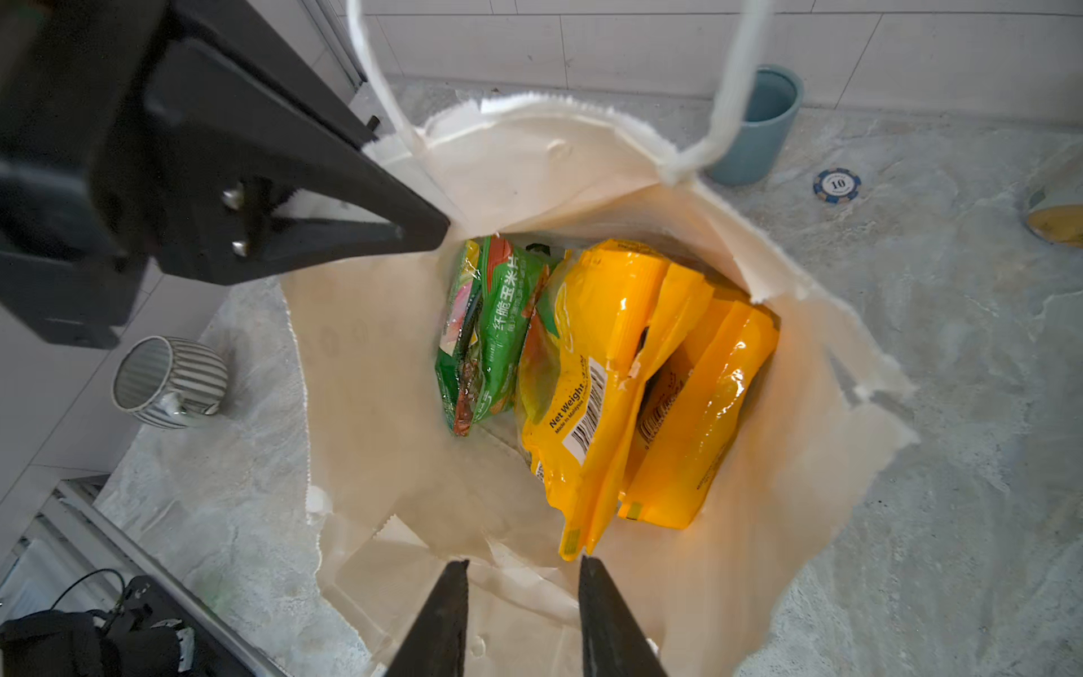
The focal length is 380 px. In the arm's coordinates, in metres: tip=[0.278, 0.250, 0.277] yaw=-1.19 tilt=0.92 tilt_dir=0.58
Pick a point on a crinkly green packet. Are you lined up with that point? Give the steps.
Crinkly green packet: at (486, 329)
Spot straight below the gripper: (597, 556)
Gap right in the image ≈ -0.051 m
Gap up in the image ≈ 0.133 m
Image right, in the arm's axes = (cos(yaw), sin(yaw)) = (cos(-1.19), sin(-1.19)) = (0.372, -0.928)
Image up, in the arm's axes = (-sin(yaw), cos(yaw)) = (0.928, 0.372)
Move = gap right × image right + gap up × image up = -0.051 × (0.372, -0.928) + 0.133 × (0.928, 0.372) = (0.104, 0.097) m
Target = tip + move = (0.278, 0.250) + (0.104, 0.097) = (0.382, 0.347) m
Length of the move = √(0.104² + 0.097²) = 0.142 m
Lined up (within 0.02 m)? 0.142 ≥ 0.02, so no
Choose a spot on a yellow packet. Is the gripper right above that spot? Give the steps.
Yellow packet: at (591, 380)
Spot straight below the gripper: (597, 556)
Gap right in the image ≈ 0.019 m
Gap up in the image ≈ 0.073 m
Image right, in the arm's axes = (cos(yaw), sin(yaw)) = (cos(-1.19), sin(-1.19)) = (0.372, -0.928)
Image up, in the arm's axes = (-sin(yaw), cos(yaw)) = (0.928, 0.372)
Move = gap right × image right + gap up × image up = 0.019 × (0.372, -0.928) + 0.073 × (0.928, 0.372) = (0.075, 0.010) m
Target = tip + move = (0.278, 0.250) + (0.075, 0.010) = (0.353, 0.260) m
Length of the move = √(0.075² + 0.010²) = 0.076 m
Lined up (within 0.02 m)? 0.076 ≥ 0.02, so no
